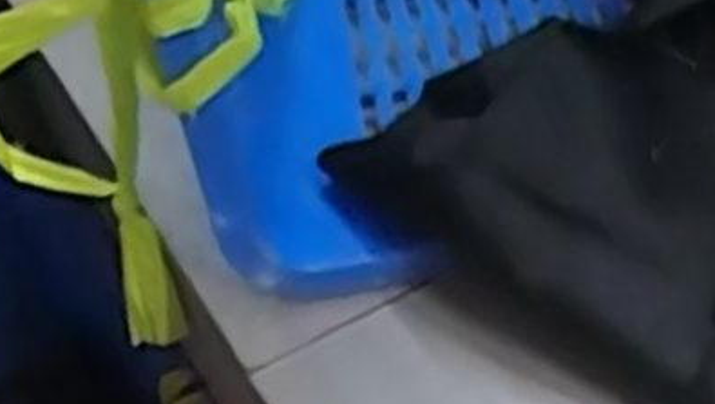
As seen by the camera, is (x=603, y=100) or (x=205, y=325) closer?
(x=603, y=100)

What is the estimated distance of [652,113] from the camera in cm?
52.8

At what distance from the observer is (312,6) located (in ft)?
2.449

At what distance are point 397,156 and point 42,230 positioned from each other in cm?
42.5

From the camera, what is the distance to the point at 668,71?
0.530 meters

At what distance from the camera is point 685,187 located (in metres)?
0.522

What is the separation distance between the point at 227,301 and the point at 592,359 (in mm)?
182

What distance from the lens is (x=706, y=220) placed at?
1.704 ft

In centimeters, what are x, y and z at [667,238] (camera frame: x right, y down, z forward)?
(12.0, 1.5, 52.4)

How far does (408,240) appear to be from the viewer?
0.600 meters

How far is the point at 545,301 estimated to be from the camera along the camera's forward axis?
54.6 cm

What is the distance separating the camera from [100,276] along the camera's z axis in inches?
37.96

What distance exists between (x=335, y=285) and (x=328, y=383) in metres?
0.047

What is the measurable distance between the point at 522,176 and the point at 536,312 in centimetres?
5.6

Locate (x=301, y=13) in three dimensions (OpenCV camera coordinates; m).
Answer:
(-0.030, -0.103, 0.747)

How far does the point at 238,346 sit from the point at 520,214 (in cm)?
14.7

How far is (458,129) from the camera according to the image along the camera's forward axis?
1.834 feet

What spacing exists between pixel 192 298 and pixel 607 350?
0.667 ft

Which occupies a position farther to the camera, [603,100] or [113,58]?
[113,58]

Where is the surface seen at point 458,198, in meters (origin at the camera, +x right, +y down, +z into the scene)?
(0.041, -0.001, 0.557)
